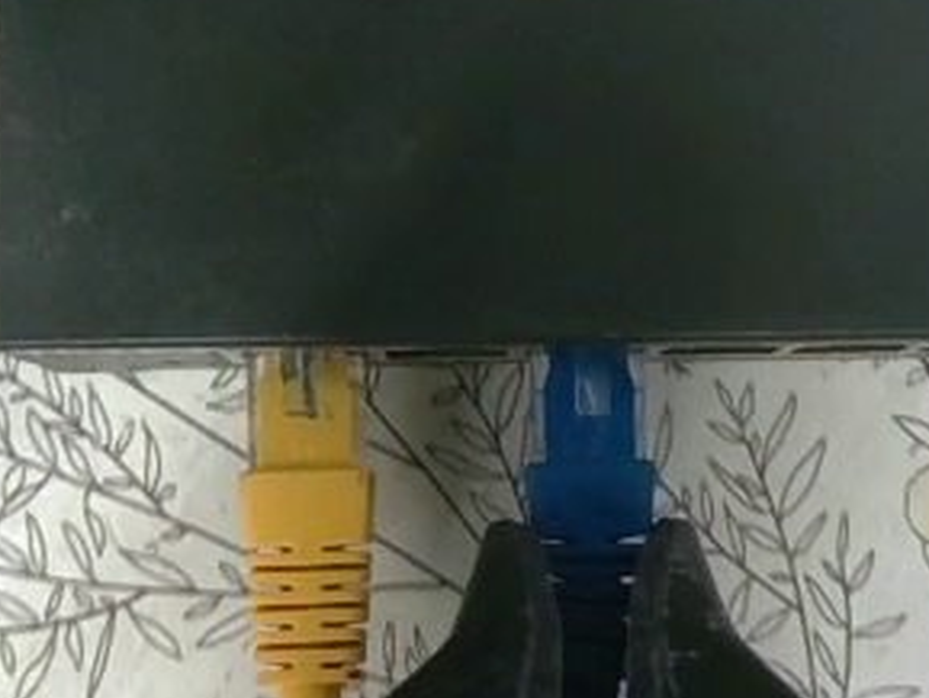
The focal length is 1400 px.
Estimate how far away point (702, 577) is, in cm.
12.4
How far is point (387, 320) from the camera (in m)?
0.135
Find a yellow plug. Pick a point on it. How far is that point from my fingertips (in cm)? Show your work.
Where the fingertips would meet: pixel (597, 551), depth: about 14.9 cm
Yellow plug: pixel (303, 484), depth: about 13.8 cm
Forward = object depth - fingertip depth = 13.8 - 14.9 = -1.1 cm
Right of the fingertips: about -2.9 cm
Down from the fingertips: about -0.8 cm
Total distance = sqrt(forward^2 + right^2 + down^2) = sqrt((-1.1)^2 + (-2.9)^2 + (-0.8)^2) = 3.2 cm
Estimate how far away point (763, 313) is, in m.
0.139
